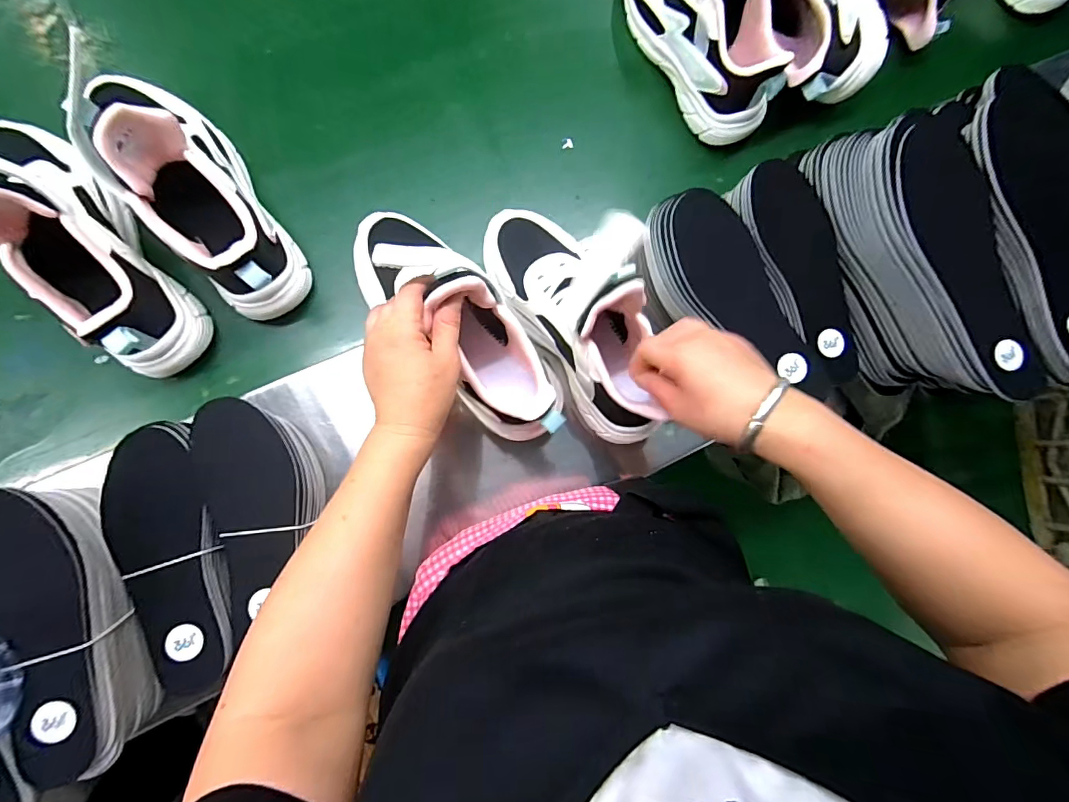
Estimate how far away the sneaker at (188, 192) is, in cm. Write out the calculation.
Edge pixels: (69, 51), (310, 294)
Real size across the view ≈ 28.6 cm
Size in pixels = √((310 - 69)² + (294 - 51)²) = 342 px
Focal length ≈ 470 px
Depth = focal length · real size / size in pixels = 470 · 28.6 / 342 = 39.3 cm
